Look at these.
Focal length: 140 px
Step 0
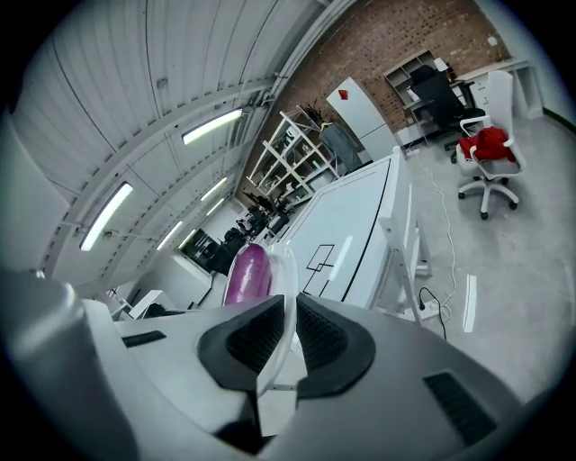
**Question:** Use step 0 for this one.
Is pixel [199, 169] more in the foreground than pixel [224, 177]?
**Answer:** yep

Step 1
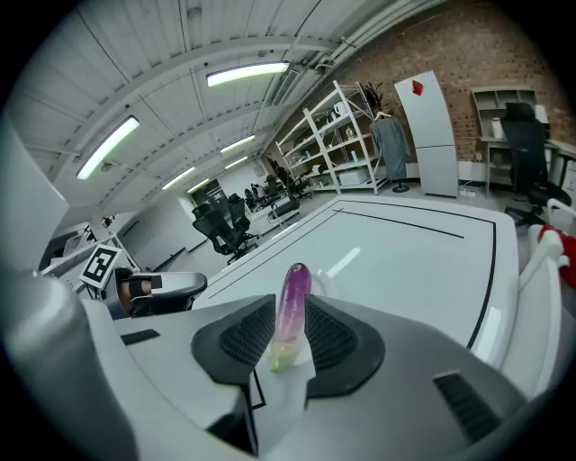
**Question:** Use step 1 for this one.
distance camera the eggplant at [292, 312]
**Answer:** Depth: 16 centimetres.

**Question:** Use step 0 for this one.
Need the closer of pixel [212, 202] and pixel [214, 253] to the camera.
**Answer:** Pixel [214, 253] is closer.

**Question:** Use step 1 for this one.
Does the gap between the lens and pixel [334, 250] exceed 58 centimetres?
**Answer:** nope

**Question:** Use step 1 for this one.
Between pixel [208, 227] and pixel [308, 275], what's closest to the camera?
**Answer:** Going with pixel [308, 275].

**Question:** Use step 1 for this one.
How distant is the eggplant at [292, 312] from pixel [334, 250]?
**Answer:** Somewhere around 17 centimetres.

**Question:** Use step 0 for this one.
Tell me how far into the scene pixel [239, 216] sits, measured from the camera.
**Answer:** Around 489 centimetres.

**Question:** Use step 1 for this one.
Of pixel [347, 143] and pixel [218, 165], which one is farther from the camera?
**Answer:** Pixel [218, 165] is deeper.

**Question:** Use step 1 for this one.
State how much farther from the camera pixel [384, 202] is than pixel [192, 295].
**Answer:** Around 20 centimetres deeper.

